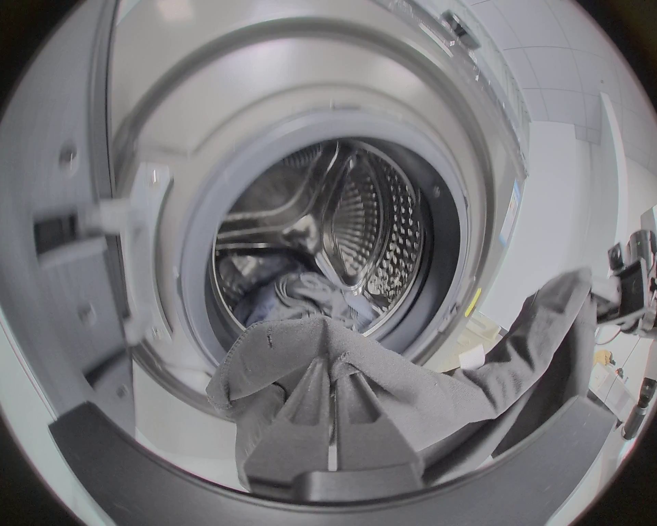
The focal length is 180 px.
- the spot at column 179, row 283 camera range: 11 cm.
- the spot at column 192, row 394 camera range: 14 cm.
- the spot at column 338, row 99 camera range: 10 cm.
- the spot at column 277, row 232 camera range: 40 cm.
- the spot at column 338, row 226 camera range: 45 cm.
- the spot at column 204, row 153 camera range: 9 cm.
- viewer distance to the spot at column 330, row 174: 40 cm.
